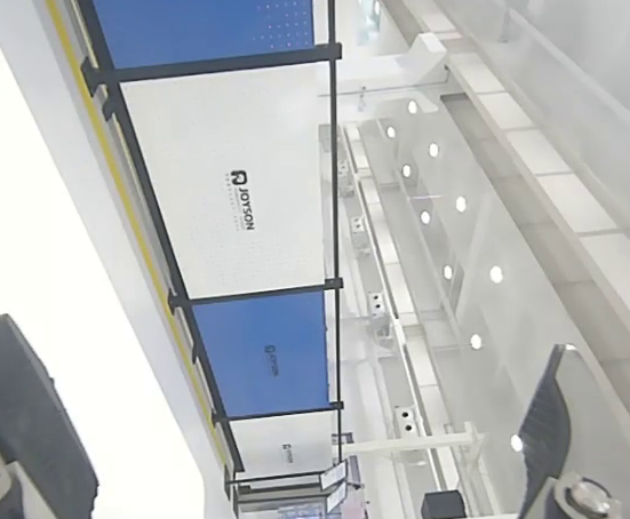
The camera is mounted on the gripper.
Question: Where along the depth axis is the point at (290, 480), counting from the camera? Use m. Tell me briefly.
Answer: Roughly 4.02 m.

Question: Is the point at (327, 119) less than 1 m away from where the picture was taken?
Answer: No

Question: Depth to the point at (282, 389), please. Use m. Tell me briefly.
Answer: Looks like 3.68 m.

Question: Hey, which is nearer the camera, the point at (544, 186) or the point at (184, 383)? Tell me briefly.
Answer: The point at (184, 383) is nearer the lens.

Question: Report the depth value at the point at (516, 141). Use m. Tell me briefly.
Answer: Approximately 5.98 m.

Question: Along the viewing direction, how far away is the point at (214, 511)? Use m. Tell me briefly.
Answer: Approximately 3.47 m.

